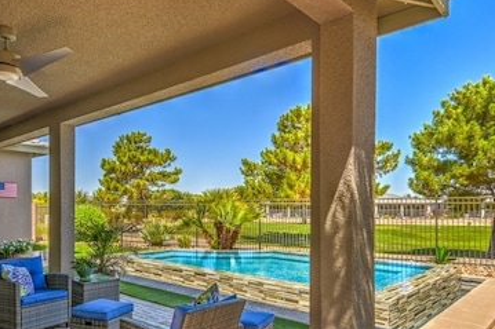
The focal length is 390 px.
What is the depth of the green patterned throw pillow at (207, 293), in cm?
310.3
